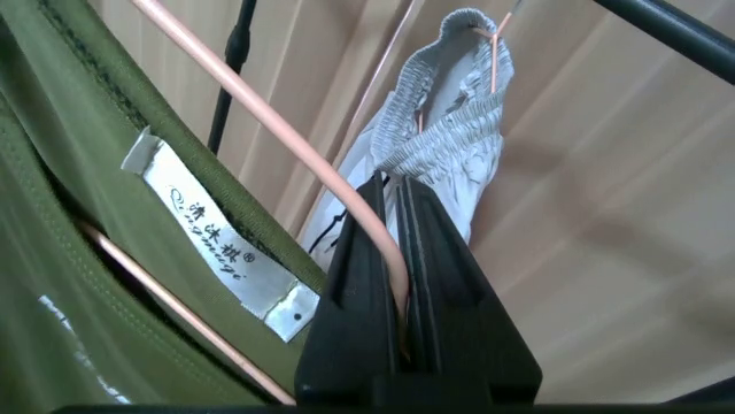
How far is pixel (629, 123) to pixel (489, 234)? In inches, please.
10.5 inches
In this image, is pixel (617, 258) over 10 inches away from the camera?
Yep
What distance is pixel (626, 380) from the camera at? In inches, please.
25.3 inches
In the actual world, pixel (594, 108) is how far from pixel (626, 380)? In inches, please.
18.9 inches
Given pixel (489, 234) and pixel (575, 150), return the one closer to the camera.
Pixel (575, 150)
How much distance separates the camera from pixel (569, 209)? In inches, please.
22.1 inches
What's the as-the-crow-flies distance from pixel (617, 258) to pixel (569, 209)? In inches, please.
4.0 inches
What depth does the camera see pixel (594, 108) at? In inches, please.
18.8 inches
